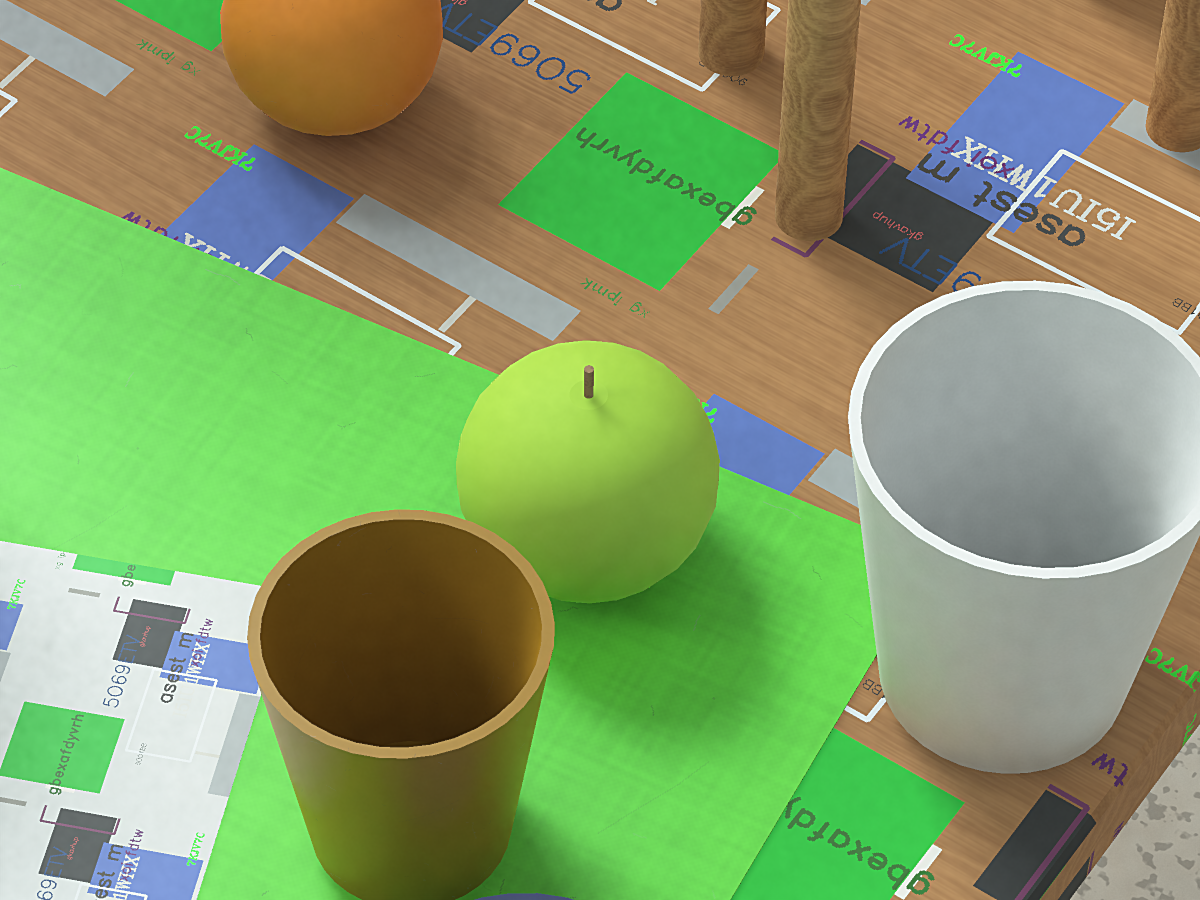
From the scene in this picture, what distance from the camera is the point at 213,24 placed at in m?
1.180

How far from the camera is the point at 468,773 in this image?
0.934 m

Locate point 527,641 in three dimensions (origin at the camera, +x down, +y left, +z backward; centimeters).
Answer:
(4.6, 1.7, -95.9)

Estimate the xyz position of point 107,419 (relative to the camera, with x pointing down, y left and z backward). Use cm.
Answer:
(-0.8, 13.3, -108.6)

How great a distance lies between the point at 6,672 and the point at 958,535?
248 mm

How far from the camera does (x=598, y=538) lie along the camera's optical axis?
3.302ft

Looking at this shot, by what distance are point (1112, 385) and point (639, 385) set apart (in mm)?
119

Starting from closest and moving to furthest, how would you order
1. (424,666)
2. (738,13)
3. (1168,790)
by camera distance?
(424,666), (738,13), (1168,790)

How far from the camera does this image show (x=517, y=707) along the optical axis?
0.928m

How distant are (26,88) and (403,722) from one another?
0.848 feet

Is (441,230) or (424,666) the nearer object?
(424,666)

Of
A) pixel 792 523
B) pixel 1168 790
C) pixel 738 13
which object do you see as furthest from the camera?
pixel 1168 790

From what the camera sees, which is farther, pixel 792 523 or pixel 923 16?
pixel 923 16

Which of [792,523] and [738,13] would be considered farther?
[738,13]

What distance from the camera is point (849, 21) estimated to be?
1.064 meters

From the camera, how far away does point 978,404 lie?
3.308 ft

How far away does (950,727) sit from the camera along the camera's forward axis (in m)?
1.004

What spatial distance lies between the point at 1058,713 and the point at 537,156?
0.254 m

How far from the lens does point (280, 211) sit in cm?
113.4

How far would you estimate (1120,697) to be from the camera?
100.7 cm

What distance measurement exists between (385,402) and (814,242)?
0.133 meters

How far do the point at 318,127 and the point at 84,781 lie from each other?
0.216 metres

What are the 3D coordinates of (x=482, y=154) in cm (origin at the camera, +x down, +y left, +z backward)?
(-8.5, 3.4, -114.8)
